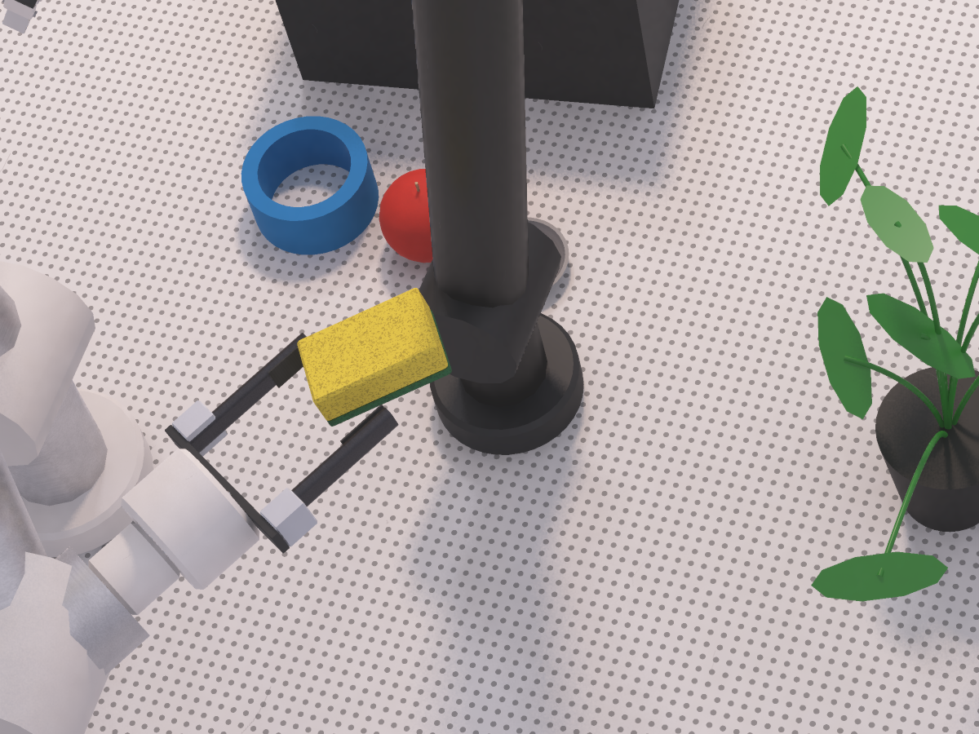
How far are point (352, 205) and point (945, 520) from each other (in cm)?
53.6

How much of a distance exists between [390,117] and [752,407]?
0.415 meters

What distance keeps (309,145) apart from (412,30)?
125 millimetres

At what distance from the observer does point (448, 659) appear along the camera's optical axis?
1.927 m

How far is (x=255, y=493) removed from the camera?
6.645 feet

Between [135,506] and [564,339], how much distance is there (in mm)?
433

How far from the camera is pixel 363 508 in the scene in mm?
2004

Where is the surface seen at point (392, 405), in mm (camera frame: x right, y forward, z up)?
(-74, 2048, -30)

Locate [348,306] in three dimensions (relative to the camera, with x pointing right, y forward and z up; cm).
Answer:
(-11.1, 210.3, 4.8)

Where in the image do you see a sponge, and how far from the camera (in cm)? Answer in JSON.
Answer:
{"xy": [374, 357], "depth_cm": 173.9}

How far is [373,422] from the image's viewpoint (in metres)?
1.716

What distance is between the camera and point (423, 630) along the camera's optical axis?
6.372ft

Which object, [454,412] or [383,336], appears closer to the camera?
[383,336]

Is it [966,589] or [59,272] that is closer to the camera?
[966,589]

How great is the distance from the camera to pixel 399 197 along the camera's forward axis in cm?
206.8

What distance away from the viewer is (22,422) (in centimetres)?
185.5

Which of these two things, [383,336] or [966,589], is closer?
[383,336]

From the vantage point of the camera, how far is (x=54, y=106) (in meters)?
2.257
